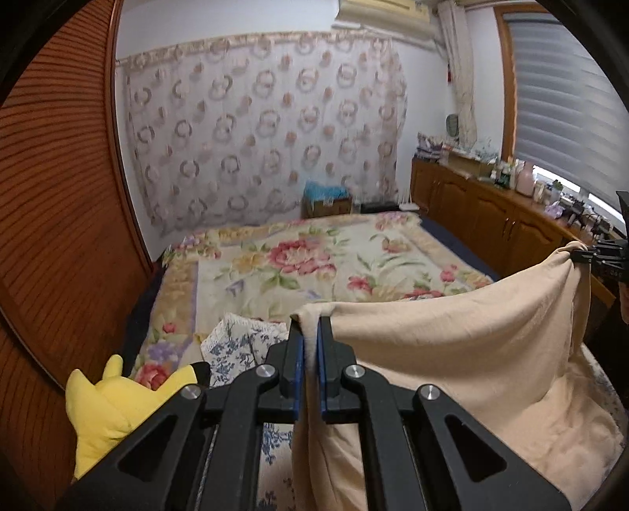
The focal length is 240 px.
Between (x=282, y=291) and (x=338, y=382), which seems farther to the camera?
(x=282, y=291)

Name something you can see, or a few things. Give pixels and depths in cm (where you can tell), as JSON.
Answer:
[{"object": "wooden wardrobe", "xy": [59, 197]}, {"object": "floral blanket", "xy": [315, 267], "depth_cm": 96.8}, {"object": "blue-and-white patterned cloth", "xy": [240, 346], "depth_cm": 60.3}, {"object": "long wooden cabinet", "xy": [491, 212], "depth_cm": 127.2}, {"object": "yellow plush toy", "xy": [106, 409]}, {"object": "beige garment", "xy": [463, 354], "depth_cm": 13.4}]

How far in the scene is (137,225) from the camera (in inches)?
33.88

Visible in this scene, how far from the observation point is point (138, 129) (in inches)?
49.90

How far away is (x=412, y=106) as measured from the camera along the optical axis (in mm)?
1724

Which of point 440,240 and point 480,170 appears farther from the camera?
point 480,170

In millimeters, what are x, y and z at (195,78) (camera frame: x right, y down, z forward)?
(-844, -1324, 1223)

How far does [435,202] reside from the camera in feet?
6.087

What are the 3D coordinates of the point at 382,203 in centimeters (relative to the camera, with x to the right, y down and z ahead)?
(62.5, -51.6, 205.7)

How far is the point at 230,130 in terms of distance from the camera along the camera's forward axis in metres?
1.522

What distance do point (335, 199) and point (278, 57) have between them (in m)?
1.218

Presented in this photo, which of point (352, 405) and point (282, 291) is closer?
point (352, 405)

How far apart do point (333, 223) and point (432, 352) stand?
1.211 metres

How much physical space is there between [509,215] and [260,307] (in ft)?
4.984

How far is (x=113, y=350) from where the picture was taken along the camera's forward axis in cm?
51.8

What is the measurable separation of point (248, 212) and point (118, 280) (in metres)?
1.310

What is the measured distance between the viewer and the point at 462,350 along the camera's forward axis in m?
0.134

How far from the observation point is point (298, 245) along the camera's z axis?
1127 mm
